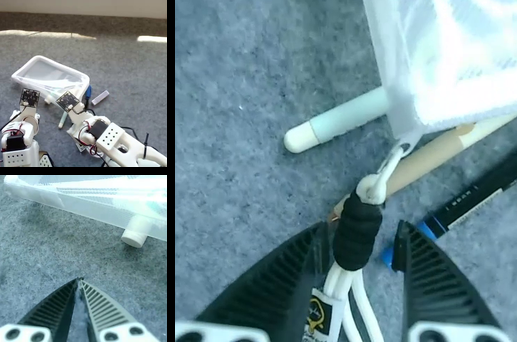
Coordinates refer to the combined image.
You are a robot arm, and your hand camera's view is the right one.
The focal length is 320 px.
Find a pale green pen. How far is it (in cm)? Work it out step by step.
Location: (340, 125)
Edges: (330, 109), (342, 134)
Apparent span = √((342 − 330)² + (134 − 109)²) = 28 px
Physical span ≈ 1.2 cm
Depth = focal length × physical span ÷ apparent span = 320 × 1.2 ÷ 28 = 13.7 cm
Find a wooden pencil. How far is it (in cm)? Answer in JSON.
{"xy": [443, 152], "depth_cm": 13.8}
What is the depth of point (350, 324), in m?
0.150
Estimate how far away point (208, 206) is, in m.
0.152
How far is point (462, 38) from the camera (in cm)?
9.3
